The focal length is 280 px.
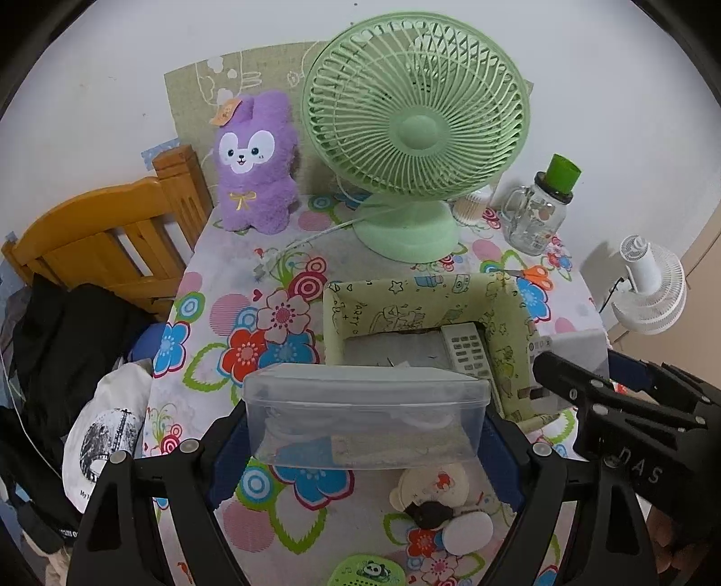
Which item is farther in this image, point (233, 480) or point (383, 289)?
point (383, 289)

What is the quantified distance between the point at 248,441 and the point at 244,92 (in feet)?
1.487

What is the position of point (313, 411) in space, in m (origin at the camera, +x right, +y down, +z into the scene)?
(-0.016, 0.032, 0.087)

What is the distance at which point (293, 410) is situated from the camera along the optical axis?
0.285 feet

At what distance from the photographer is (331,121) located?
0.205 metres

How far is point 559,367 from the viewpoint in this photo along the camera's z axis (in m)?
0.113

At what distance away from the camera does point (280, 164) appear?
1.110 ft

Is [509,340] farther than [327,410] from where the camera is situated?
Yes

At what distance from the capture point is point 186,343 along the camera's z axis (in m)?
0.303

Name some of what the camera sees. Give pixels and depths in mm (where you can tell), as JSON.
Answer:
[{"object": "clear plastic box", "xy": [361, 392]}, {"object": "green desk fan", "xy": [414, 135], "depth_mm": 195}, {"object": "yellow-green patterned fabric bin", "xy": [420, 293], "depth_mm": 258}, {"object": "wooden chair", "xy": [103, 240]}, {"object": "purple plush", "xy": [256, 167], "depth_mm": 325}, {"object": "white remote", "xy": [464, 351], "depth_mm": 289}]

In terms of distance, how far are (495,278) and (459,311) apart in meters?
0.054

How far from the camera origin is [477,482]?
9.38 inches

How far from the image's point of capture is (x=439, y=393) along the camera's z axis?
8.8cm

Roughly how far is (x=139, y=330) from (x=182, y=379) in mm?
539

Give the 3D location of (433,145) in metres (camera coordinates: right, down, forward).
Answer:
(0.061, -0.148, 0.203)

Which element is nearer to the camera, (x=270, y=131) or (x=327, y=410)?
(x=327, y=410)

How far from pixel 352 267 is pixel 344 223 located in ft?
0.279

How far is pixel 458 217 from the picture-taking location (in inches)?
17.95
